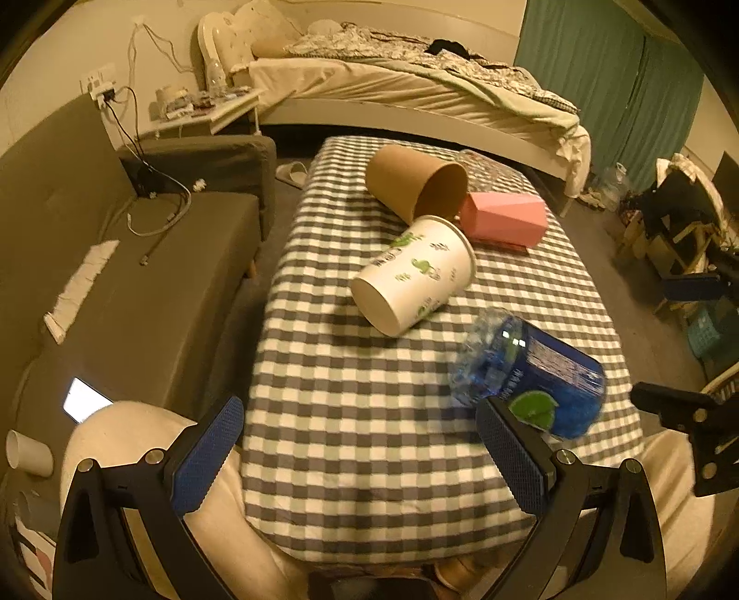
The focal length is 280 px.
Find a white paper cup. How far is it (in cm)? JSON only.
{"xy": [429, 263], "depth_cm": 18.9}
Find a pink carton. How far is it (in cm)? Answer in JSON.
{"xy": [488, 215], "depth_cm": 26.5}
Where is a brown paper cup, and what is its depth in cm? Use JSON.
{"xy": [416, 184], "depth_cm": 23.7}
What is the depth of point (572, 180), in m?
1.110
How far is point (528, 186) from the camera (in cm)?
42.3
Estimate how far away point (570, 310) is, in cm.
25.8
